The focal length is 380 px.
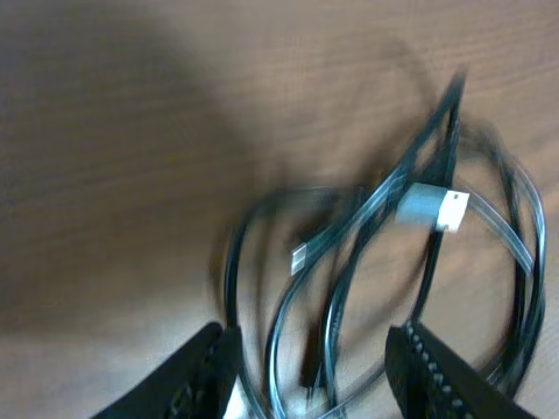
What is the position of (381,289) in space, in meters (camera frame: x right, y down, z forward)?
(0.047, 0.036, 0.169)

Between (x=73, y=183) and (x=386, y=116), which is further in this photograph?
(x=386, y=116)

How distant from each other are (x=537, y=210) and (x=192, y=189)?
0.622 ft

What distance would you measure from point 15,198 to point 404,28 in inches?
7.16

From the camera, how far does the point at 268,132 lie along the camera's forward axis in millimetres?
160

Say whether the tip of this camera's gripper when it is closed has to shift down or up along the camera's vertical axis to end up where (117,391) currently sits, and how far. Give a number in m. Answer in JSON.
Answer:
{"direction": "down", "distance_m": 0.029}

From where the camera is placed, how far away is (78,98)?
14.0 centimetres

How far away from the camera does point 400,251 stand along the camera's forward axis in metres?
0.17

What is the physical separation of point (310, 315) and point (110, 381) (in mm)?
76

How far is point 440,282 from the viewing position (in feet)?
0.59

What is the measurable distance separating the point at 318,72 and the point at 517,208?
134mm

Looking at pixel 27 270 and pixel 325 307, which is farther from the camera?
pixel 325 307

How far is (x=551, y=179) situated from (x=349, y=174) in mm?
135

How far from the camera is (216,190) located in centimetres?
15.1

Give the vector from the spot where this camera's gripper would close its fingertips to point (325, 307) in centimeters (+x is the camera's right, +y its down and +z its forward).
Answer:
(1.1, 0.8, 6.5)

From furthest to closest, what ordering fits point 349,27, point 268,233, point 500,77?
point 500,77
point 349,27
point 268,233

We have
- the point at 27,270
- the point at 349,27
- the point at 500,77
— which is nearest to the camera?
the point at 27,270

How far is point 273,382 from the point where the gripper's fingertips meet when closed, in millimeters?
66

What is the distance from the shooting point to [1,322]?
12.8 centimetres

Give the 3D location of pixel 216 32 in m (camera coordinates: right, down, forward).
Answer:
(-0.025, -0.072, 0.157)

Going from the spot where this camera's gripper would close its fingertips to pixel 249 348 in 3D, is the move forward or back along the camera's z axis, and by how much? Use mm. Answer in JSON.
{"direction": "forward", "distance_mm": 55}

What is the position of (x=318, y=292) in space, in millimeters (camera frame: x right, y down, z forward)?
(17, 35, 160)

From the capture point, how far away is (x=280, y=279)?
156 mm

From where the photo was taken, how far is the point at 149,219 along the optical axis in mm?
143

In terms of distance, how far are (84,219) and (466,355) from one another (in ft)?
0.59

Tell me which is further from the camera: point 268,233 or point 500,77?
point 500,77

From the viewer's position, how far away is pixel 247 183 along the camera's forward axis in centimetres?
15.5
